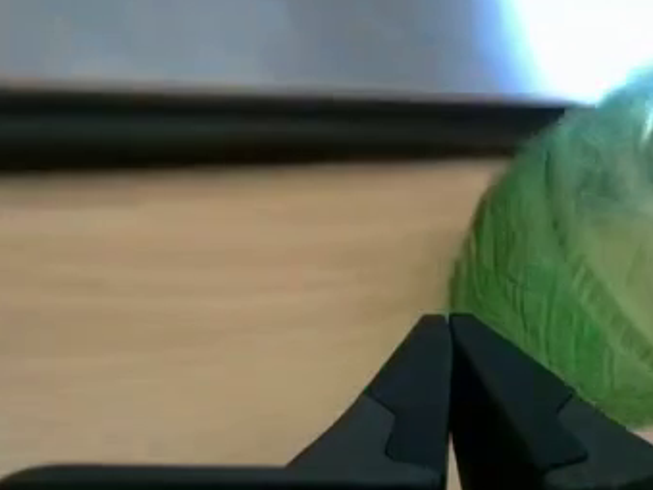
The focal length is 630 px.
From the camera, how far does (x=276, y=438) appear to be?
5.78 inches

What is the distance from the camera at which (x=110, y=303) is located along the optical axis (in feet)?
0.487

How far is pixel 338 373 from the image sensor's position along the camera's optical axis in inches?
6.35

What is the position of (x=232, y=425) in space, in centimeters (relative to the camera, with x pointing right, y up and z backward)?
(-2.1, -4.1, -14.4)

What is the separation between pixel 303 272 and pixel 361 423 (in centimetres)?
10.8

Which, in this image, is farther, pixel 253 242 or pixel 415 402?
pixel 253 242

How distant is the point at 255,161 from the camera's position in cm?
19.3

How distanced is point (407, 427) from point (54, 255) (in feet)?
0.366

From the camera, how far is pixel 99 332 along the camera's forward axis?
144 mm

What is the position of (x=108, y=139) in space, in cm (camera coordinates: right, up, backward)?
(-6.1, 3.0, -18.1)

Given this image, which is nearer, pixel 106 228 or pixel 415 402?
pixel 415 402

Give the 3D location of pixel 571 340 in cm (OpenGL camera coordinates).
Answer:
(4.9, -1.9, -12.1)

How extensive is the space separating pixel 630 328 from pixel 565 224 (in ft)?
0.078

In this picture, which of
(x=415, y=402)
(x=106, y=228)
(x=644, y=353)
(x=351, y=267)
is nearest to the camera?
(x=415, y=402)

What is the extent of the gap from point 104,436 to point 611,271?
108 mm

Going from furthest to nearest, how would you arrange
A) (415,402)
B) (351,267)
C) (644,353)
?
(351,267)
(644,353)
(415,402)

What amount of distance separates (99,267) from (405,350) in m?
0.092

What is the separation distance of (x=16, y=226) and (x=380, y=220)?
98 mm

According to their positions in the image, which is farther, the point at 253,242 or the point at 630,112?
the point at 253,242

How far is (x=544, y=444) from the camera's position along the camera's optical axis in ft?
0.201

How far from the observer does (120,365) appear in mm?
142

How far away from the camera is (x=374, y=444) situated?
0.062m

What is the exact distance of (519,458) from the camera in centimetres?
6.4
